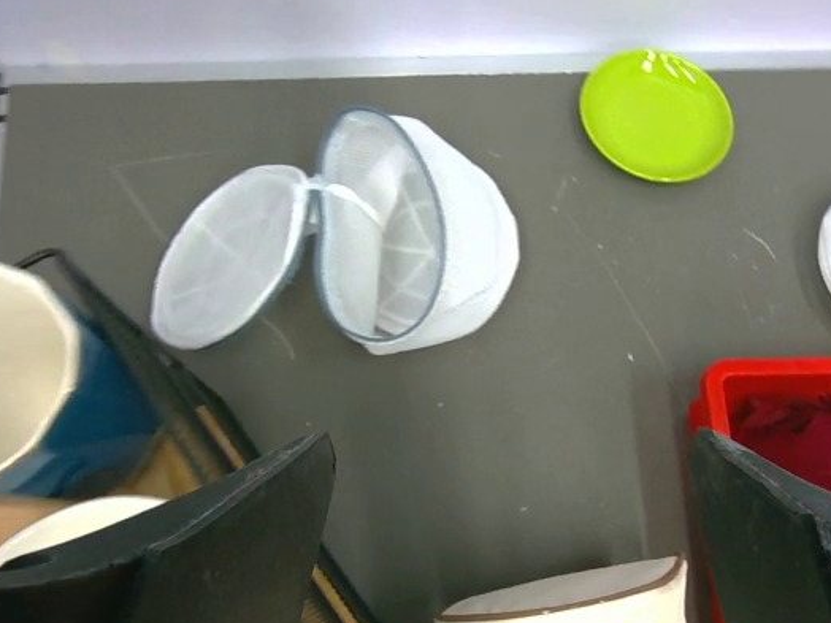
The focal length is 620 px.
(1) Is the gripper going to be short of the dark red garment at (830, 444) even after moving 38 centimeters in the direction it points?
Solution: no
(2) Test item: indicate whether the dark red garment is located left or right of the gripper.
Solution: right
